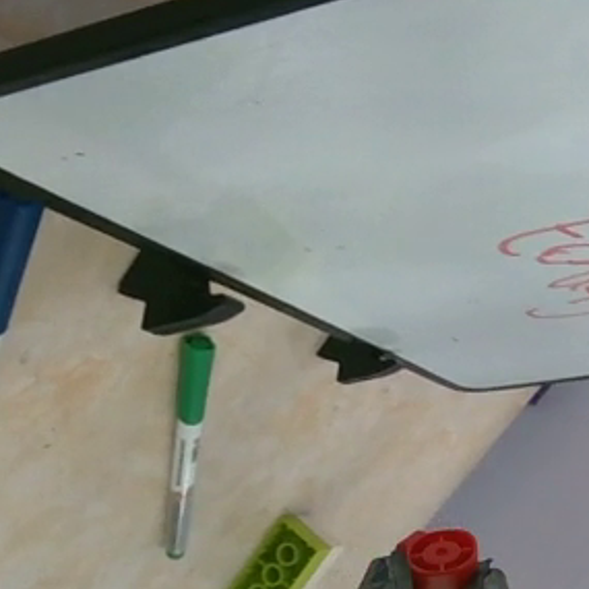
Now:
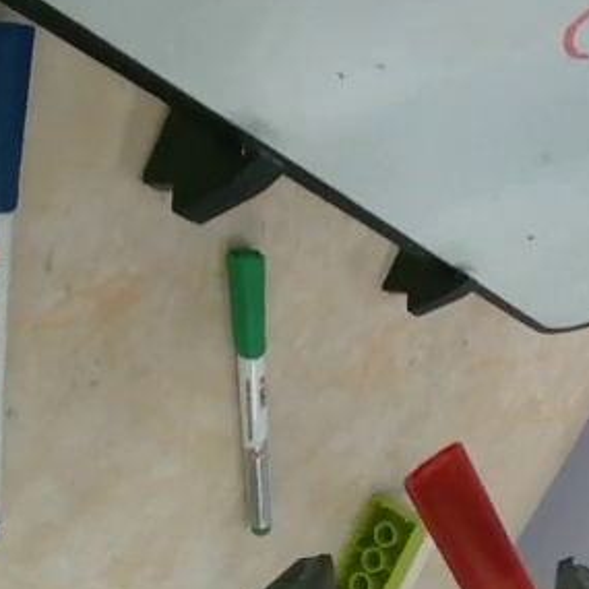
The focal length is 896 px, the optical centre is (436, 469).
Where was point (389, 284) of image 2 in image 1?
[323, 352]
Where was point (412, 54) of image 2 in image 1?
[369, 242]
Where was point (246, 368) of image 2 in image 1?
[184, 431]
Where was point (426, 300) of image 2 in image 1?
[356, 375]
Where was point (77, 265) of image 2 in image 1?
[48, 358]
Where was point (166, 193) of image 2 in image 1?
[138, 303]
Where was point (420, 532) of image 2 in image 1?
[321, 553]
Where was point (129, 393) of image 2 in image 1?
[75, 451]
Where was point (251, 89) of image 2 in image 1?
[226, 249]
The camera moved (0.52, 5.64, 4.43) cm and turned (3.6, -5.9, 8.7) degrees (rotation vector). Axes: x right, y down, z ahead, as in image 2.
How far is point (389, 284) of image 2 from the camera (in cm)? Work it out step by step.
Same point in image 1: (323, 352)
Lens distortion: small
With the camera's turn undone = (323, 352) rotated by (-3.6, 5.9, -8.7) degrees = (404, 421)
Shift in y = 421 - 284 = 137 px
Pixels from centre = 421 - 469 = -48 px
Depth = (focal length × move down - pixels from centre × move ahead) / shift = (896 × 5.64 - (-48) × 4.43) / 137 = (5053.44 - (-212.64)) / 137 = 5266.08 / 137 = 38.4 cm
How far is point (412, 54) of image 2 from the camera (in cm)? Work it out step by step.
Same point in image 1: (369, 242)
Lens distortion: small
With the camera's turn undone = (369, 242) rotated by (-3.6, 5.9, -8.7) degrees = (433, 307)
Shift in y = 307 - 54 = 253 px
Pixels from centre = 307 - 469 = -162 px
Depth = (focal length × move down - pixels from centre × move ahead) / shift = (896 × 5.64 - (-162) × 4.43) / 253 = (5053.44 - (-717.66)) / 253 = 5771.1 / 253 = 22.8 cm
